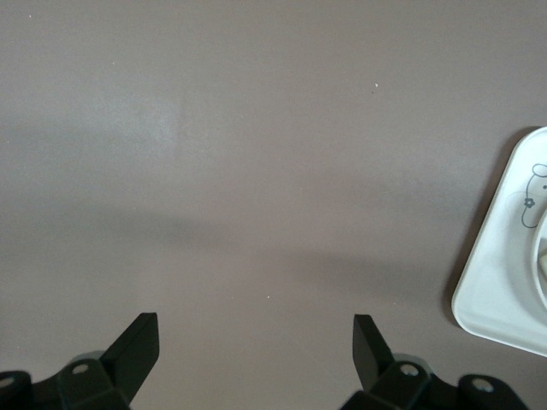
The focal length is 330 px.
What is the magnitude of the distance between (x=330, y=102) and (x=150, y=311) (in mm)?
290

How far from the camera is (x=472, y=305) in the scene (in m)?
0.344

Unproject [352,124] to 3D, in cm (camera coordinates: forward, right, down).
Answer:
(32.6, 7.5, -8.3)

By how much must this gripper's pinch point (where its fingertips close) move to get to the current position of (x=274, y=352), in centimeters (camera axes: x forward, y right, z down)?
(19.9, 0.9, 9.6)

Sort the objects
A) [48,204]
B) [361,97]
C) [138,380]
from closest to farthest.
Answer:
1. [138,380]
2. [361,97]
3. [48,204]

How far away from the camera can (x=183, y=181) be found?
33.9 cm

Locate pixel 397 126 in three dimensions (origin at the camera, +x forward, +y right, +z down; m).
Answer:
(0.325, 0.120, -0.081)

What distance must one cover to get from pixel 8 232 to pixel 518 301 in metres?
0.546

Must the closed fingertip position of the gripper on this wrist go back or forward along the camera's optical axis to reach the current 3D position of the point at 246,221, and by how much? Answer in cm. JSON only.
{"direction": "forward", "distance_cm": 17.9}

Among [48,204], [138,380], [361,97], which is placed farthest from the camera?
[48,204]

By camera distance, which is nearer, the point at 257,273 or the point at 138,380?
the point at 138,380

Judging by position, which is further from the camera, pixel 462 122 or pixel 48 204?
pixel 48 204

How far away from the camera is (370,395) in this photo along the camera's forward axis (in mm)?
86

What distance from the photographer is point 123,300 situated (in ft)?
1.181

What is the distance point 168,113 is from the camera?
12.98 inches

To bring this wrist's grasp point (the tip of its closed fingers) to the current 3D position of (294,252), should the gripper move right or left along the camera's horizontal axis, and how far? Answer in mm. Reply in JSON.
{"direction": "right", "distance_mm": 29}

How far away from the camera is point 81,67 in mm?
326

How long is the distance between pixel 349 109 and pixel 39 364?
1.444 feet

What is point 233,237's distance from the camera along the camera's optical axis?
0.346 m

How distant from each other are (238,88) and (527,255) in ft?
1.108

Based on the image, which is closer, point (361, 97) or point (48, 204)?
point (361, 97)

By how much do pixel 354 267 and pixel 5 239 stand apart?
375mm

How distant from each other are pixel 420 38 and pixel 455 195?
15.7 cm

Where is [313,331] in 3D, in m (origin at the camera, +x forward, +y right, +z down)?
(0.359, 0.040, 0.134)

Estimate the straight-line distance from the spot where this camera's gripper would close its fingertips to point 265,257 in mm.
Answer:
184

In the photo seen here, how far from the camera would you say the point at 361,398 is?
85 millimetres

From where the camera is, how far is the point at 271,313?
1.171 feet
